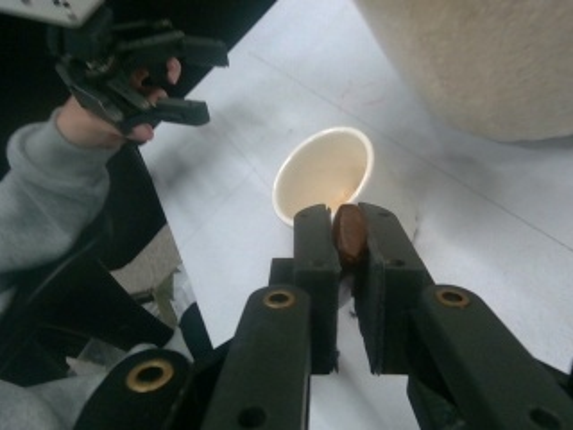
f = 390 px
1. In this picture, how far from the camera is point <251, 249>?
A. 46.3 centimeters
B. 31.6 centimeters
B
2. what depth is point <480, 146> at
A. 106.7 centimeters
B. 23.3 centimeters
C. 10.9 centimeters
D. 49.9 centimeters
B
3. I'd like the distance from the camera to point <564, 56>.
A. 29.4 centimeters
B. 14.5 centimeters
B
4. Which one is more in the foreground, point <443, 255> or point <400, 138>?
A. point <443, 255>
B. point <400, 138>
A
